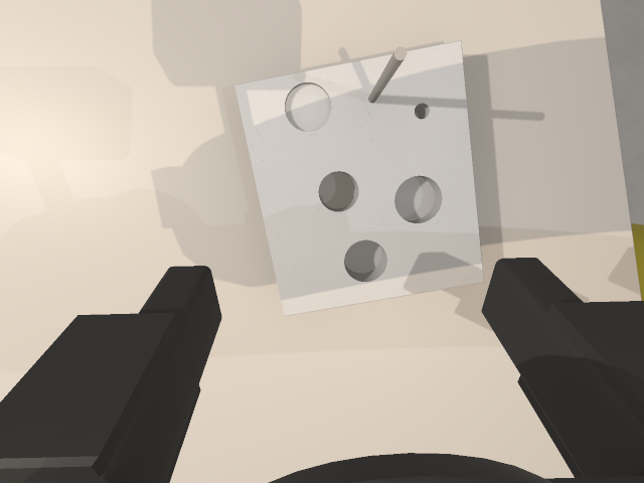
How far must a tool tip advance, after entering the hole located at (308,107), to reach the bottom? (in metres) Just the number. 0.003
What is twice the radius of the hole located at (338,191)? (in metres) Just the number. 0.023
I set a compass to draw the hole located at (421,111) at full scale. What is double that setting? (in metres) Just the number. 0.008
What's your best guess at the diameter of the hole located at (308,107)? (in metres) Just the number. 0.026
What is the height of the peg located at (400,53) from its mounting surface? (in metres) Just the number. 0.066
